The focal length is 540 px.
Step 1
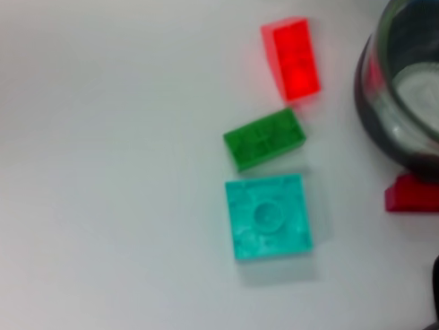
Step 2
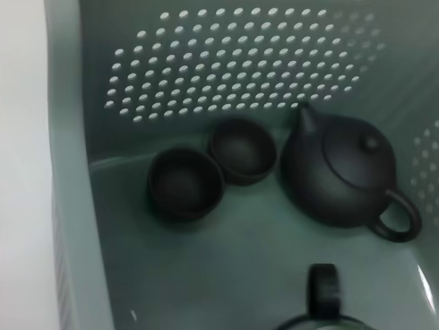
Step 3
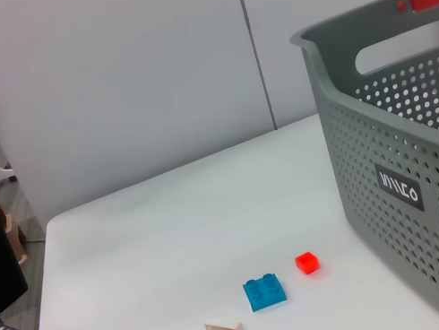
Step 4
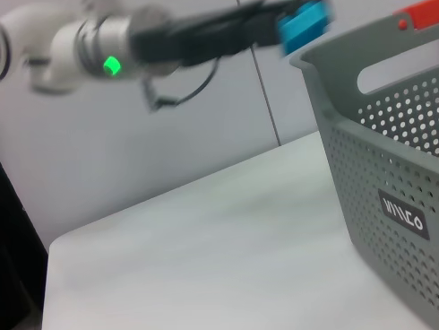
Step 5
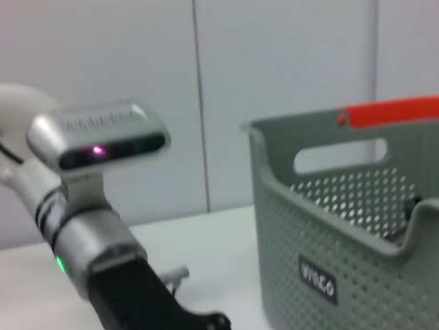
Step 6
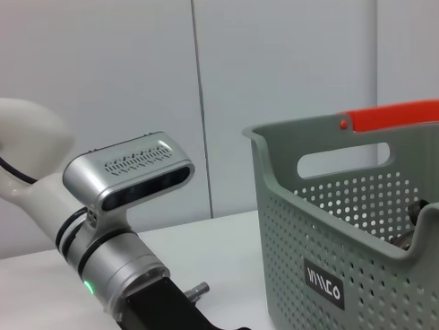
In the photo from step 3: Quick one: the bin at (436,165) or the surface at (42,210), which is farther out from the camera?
The surface at (42,210) is the farther one.
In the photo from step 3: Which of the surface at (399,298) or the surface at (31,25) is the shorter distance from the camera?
The surface at (399,298), it seems.
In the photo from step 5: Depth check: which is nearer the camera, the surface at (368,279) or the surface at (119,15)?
Should be the surface at (368,279).
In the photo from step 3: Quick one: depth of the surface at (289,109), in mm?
Estimated at 883 millimetres.
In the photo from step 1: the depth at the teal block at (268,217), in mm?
Roughly 224 millimetres from the viewpoint.
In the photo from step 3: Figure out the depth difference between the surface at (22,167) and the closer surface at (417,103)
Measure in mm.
Estimated 257 millimetres.
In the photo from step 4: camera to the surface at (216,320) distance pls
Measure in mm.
Maybe 505 millimetres.
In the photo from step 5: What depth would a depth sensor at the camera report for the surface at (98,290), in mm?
Approximately 441 millimetres.
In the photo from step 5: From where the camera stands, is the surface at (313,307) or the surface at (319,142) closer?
The surface at (313,307) is in front.
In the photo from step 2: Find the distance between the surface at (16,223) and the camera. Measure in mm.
The surface at (16,223) sits about 324 millimetres away.
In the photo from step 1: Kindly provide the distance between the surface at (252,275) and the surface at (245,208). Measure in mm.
Just about 28 millimetres.
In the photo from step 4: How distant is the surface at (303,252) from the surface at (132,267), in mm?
Around 215 millimetres, point to point.
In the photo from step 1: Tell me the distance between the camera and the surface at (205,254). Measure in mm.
Close to 229 millimetres.
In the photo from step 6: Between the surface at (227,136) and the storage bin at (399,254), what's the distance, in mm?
I get 601 millimetres.
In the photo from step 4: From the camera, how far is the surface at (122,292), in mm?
Looks like 608 millimetres.
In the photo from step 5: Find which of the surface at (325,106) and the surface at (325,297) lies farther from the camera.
The surface at (325,106) is deeper.
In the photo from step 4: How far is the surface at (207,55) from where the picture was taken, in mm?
Maybe 523 millimetres.
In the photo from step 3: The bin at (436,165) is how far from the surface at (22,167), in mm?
Just about 650 millimetres.
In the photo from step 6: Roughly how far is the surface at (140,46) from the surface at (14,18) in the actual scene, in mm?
Straight line: 175 millimetres.
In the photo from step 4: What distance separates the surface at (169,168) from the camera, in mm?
849 millimetres from the camera.
